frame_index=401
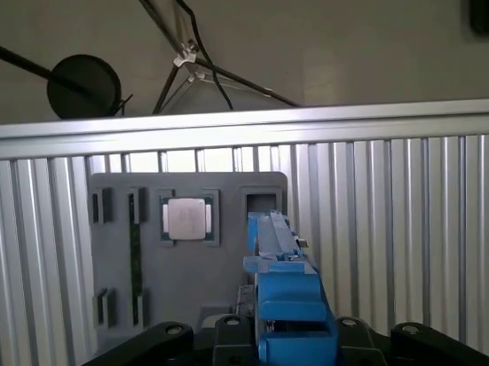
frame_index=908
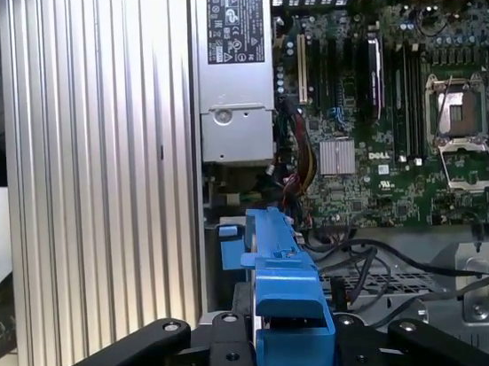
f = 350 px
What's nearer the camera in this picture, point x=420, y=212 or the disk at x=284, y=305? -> disk at x=284, y=305
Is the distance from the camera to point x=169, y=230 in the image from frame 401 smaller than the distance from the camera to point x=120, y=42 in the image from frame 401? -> Yes
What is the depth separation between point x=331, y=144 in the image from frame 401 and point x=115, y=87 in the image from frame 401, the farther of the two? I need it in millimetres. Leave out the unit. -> 748
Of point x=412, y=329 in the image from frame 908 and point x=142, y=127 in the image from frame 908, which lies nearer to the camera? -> point x=412, y=329 in the image from frame 908
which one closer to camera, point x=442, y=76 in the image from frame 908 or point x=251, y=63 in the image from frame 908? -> point x=251, y=63 in the image from frame 908
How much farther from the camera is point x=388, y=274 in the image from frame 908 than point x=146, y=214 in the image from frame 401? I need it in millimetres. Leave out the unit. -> 81
